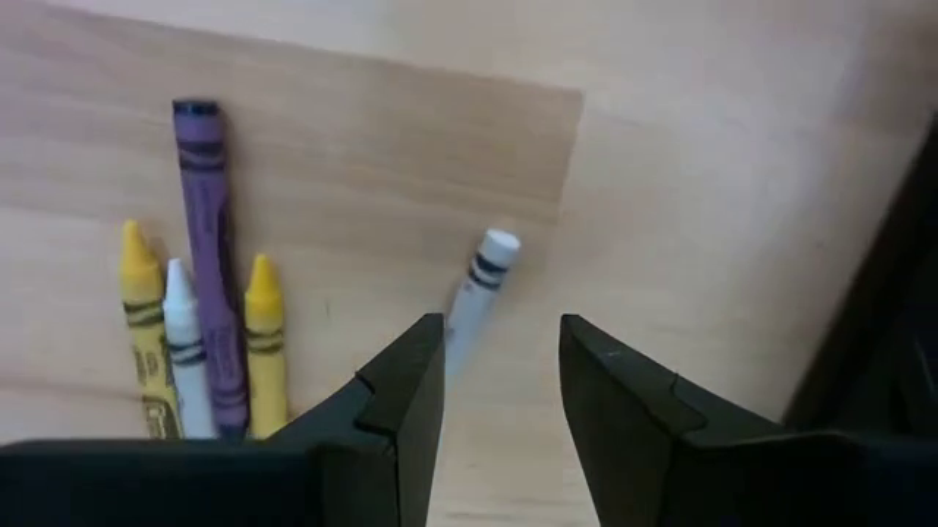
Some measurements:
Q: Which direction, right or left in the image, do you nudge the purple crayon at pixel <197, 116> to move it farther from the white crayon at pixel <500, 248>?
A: left
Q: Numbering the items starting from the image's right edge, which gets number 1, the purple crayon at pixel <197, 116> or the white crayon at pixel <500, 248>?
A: the white crayon
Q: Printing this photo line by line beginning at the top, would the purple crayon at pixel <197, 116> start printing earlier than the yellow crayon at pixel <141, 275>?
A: yes
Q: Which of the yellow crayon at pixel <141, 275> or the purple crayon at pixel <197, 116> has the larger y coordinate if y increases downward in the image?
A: the yellow crayon
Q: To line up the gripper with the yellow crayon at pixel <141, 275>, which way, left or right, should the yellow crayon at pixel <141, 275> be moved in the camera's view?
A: right
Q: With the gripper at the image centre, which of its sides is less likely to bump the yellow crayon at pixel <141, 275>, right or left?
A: right
